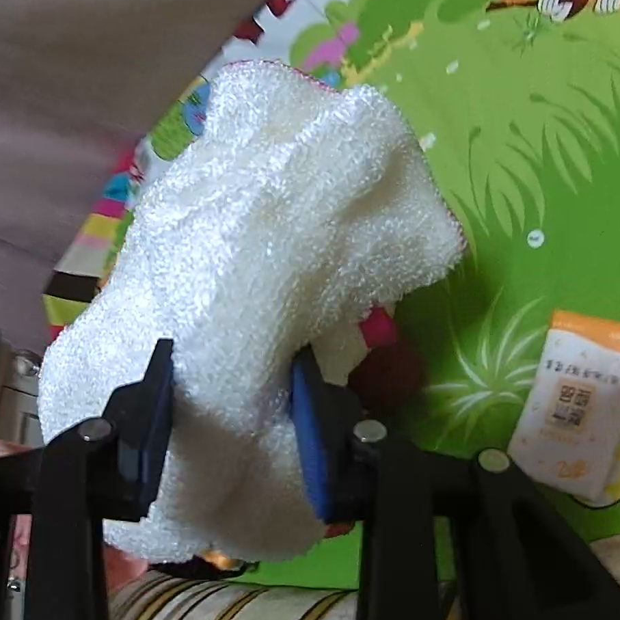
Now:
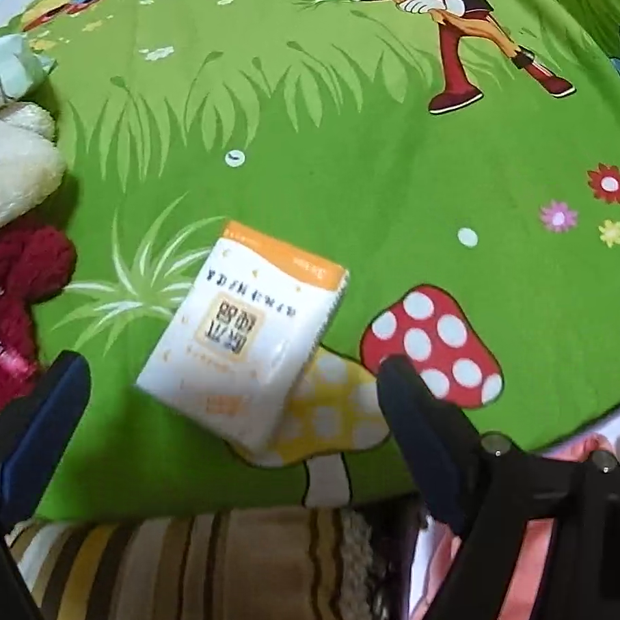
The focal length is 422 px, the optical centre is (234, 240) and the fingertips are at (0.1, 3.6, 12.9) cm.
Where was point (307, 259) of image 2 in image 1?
out of view
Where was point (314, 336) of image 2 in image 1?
out of view
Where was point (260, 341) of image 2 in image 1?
[594, 411]
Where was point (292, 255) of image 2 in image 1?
[608, 330]
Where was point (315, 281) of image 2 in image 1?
out of view
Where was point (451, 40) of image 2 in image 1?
out of view
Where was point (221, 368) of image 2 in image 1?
[568, 440]
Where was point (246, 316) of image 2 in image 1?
[582, 393]
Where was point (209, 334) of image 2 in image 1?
[556, 415]
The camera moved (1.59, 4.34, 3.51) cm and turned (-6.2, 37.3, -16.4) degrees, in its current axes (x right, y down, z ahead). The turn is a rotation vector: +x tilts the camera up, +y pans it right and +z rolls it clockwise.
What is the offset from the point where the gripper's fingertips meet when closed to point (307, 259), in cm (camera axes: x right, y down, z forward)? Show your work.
In image 1: out of view, so can't triangulate
Depth by eye ≈ 15.3 cm
Right of the camera = (x - centre x) × depth / focal length = (307 - 234) × 15.3 / 422 = 2.6 cm
Down from the camera = (y - centre y) × depth / focal length = (259 - 240) × 15.3 / 422 = 0.7 cm
Offset = (right, down, depth) - fingertips = (2.6, 0.7, 15.3) - (0.1, 3.6, 12.9) = (2.5, -2.9, 2.4) cm
Would the fingertips close on that exact spot? no
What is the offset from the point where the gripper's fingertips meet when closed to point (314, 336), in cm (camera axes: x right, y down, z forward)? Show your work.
In image 1: out of view, so can't triangulate
Depth by eye ≈ 14.3 cm
Right of the camera ≈ 2.8 cm
Down from the camera ≈ 3.4 cm
Offset = (right, down, depth) - fingertips = (2.8, 3.4, 14.3) - (0.1, 3.6, 12.9) = (2.7, -0.2, 1.4) cm
Would the fingertips close on that exact spot? maybe
